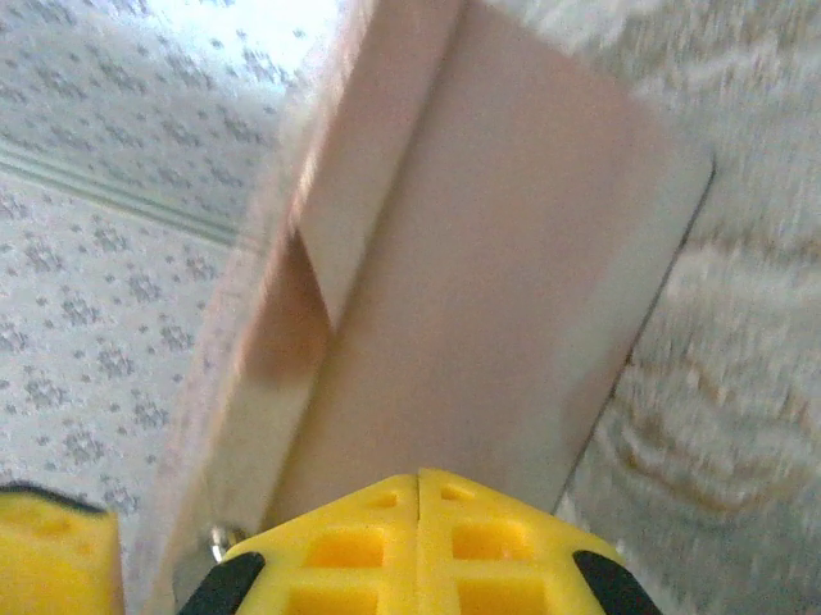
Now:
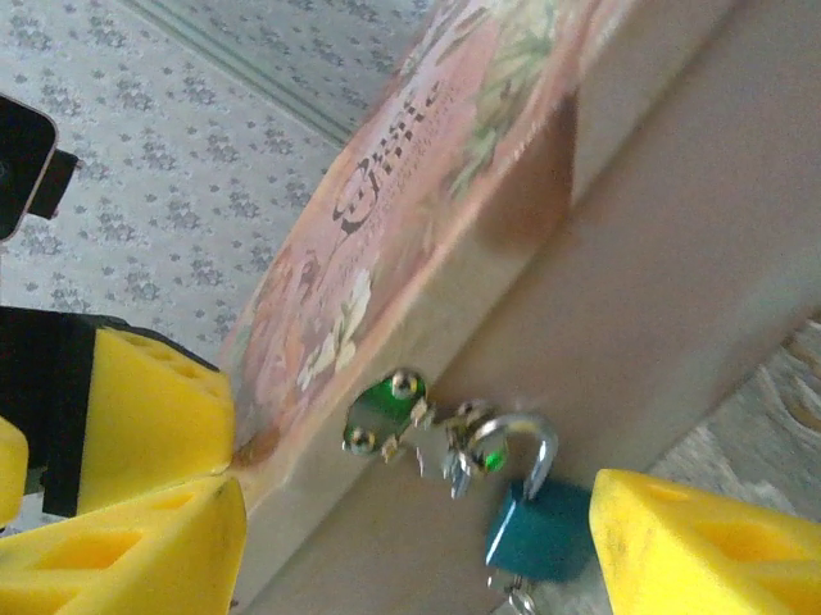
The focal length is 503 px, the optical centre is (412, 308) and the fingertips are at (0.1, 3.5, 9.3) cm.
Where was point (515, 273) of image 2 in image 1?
[302, 403]
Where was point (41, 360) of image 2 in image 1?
out of view
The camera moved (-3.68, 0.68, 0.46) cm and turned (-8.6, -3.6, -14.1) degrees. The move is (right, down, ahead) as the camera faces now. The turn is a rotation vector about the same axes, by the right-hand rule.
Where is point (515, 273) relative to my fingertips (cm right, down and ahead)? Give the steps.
Same point in image 1: (302, 403)
Lens distortion: small
Without the rotation = (302, 403) rotated by (8.6, 3.6, 14.1) degrees = (326, 302)
Shift in x = 326 - 515 = -189 px
Pixels from centre = 326 - 412 = -86 px
Depth = (focal length * move right - pixels from centre * move ahead) / shift = (503 * (-3.68) - (-86) * 0.46) / (-189) = (-1851.04 - (-39.56)) / (-189) = -1811.48 / (-189) = 9.6 cm
Right of the camera = (x - centre x) * depth / focal length = (515 - 412) * 9.6 / 503 = 2.0 cm
Down from the camera = (y - centre y) * depth / focal length = (273 - 308) * 9.6 / 503 = -0.7 cm
Offset = (right, down, depth) - fingertips = (2.0, -0.7, 9.6) - (0.1, 3.5, 9.3) = (1.9, -4.2, 0.3) cm
Between the fingers? no
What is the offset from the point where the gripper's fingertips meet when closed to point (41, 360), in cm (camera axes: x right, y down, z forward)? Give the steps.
Same point in image 1: out of view, so can't triangulate
Depth by eye ≈ 16.0 cm
Right of the camera ≈ -12.0 cm
Down from the camera ≈ 1.7 cm
Offset = (right, down, depth) - fingertips = (-12.0, 1.7, 16.0) - (0.1, 3.5, 9.3) = (-12.1, -1.8, 6.7) cm
Between the fingers? no
